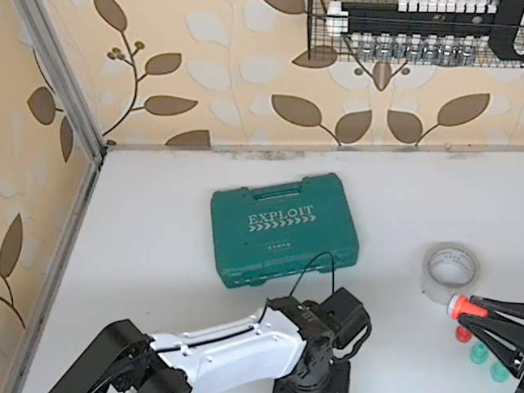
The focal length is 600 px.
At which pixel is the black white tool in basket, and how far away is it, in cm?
(517, 22), 85.3 cm
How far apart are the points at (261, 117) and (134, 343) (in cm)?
77.8
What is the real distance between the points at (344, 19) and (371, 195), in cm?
39.6
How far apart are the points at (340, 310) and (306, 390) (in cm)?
11.5
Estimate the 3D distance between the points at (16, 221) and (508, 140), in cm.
94.4
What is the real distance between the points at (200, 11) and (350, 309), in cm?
60.3
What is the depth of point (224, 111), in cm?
119.5
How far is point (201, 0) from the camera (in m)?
1.003
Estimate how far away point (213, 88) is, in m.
1.156
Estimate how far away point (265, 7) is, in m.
1.012
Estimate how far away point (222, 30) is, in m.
1.044
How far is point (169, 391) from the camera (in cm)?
46.2
